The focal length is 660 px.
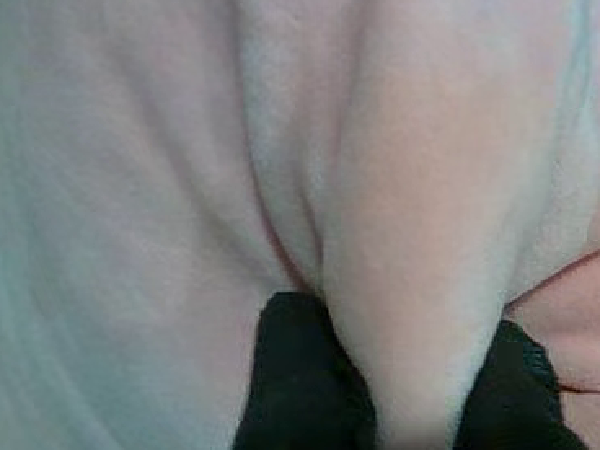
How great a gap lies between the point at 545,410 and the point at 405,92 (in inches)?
1.28

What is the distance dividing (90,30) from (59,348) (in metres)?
0.063

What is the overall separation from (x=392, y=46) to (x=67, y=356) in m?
0.093

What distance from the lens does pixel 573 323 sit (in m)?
0.104

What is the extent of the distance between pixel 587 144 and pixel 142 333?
0.236 feet

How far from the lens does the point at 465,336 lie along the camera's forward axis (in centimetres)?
6.2

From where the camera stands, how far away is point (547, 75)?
6.9cm

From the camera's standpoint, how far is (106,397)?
0.119m

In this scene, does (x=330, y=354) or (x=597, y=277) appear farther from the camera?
(x=597, y=277)

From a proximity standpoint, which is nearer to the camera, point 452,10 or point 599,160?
point 452,10

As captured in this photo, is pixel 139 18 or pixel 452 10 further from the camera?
pixel 139 18

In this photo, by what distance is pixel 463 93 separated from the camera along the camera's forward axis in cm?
6.3

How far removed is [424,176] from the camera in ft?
0.203

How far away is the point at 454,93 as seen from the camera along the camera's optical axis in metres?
0.063

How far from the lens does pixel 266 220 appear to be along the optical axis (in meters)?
0.089

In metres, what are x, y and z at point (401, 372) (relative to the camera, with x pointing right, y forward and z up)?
(0.010, 0.063, -0.014)

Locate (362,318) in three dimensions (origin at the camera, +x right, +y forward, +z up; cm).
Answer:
(0.6, 6.6, -1.0)

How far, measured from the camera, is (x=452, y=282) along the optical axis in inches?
2.47

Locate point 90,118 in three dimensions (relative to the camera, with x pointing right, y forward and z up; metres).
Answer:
(-0.031, 0.103, 0.016)

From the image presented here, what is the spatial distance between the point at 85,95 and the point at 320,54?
46 millimetres
